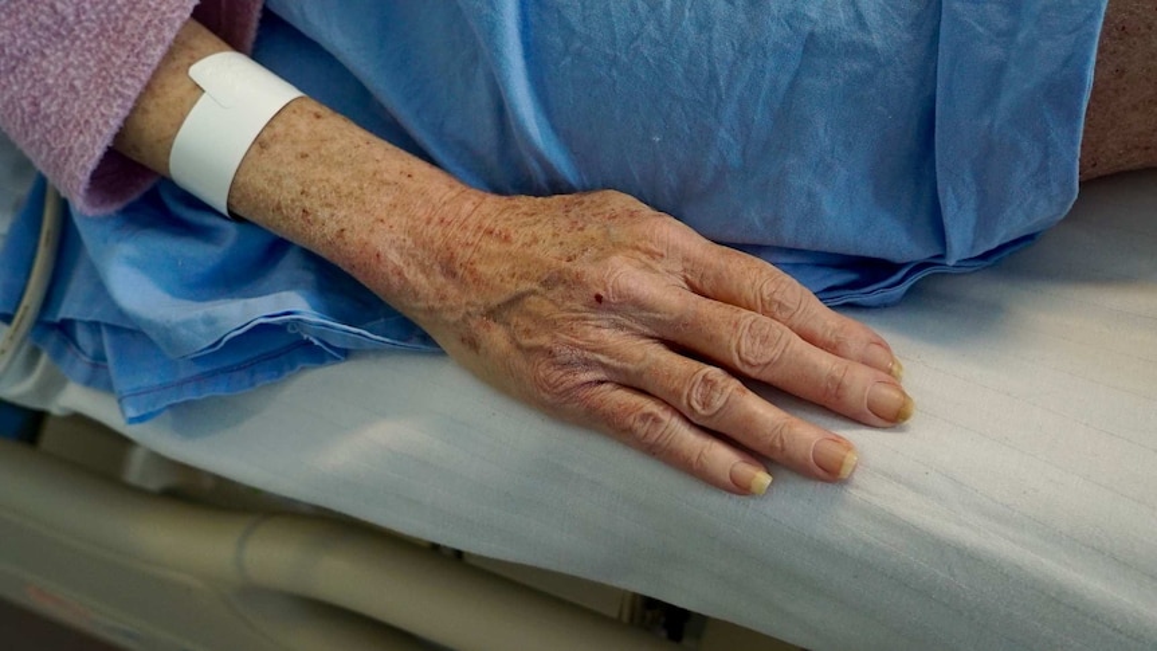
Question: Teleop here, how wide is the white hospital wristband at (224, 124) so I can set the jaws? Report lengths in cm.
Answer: 2.5 cm.

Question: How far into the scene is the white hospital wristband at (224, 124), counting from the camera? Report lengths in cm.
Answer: 46.8 cm.

